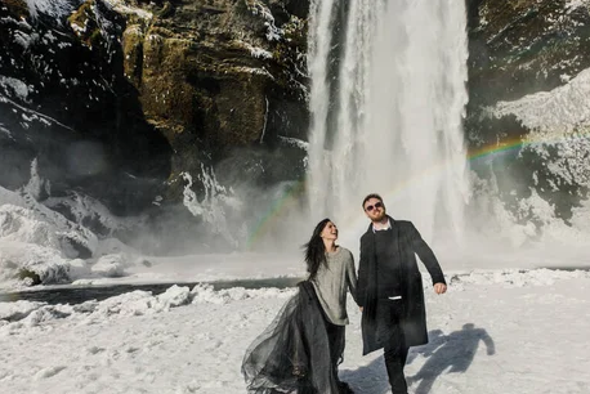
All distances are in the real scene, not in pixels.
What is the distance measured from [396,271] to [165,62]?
92.0 feet

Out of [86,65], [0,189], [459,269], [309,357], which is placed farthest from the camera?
[86,65]

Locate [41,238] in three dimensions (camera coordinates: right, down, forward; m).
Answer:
(-12.32, 2.08, 20.55)

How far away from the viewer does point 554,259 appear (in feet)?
59.7

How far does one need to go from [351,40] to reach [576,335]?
27.7m

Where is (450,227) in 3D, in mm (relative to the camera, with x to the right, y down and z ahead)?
(10500, 2047, 26413)

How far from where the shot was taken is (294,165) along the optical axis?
31.4 metres

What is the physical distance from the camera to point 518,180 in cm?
2523

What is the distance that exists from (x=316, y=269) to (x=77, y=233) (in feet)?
76.9

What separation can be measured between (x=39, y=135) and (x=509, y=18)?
28574mm

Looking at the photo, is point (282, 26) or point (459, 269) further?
point (282, 26)

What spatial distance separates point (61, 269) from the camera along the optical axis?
60.4ft

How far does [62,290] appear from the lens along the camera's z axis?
15538mm

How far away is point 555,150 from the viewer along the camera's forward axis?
23009mm

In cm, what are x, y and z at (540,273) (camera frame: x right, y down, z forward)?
(658, 205, 1027)

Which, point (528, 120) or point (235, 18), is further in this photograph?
point (235, 18)

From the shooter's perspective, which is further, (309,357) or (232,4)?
(232,4)

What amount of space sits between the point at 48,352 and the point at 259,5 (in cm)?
2931

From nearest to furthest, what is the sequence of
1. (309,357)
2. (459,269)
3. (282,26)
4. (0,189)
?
1. (309,357)
2. (459,269)
3. (0,189)
4. (282,26)

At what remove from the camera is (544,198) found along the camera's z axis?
2388 cm

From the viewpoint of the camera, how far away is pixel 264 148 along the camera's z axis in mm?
30780

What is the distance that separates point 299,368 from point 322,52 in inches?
1207

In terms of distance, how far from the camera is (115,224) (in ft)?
91.0
